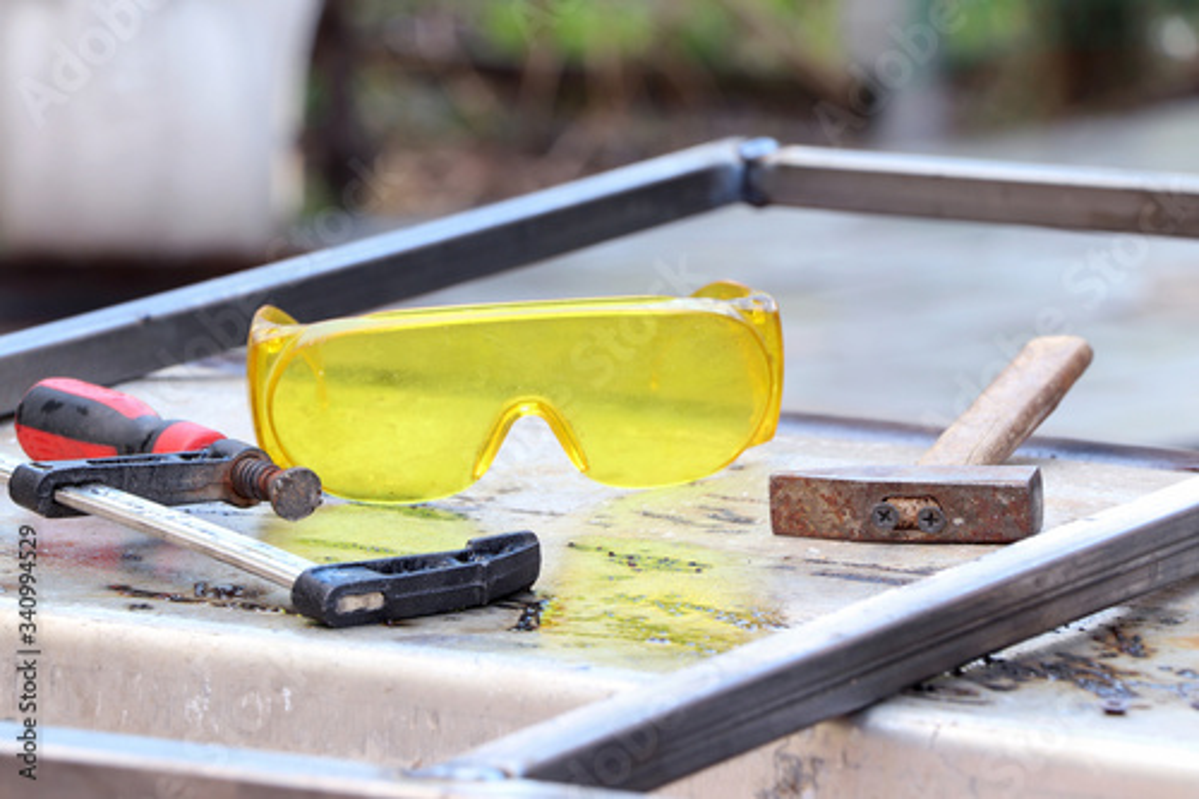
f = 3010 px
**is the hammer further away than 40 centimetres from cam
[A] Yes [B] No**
A

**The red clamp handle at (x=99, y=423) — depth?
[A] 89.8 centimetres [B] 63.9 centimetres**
A

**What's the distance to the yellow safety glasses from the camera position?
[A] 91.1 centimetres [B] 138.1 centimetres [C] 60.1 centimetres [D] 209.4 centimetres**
A

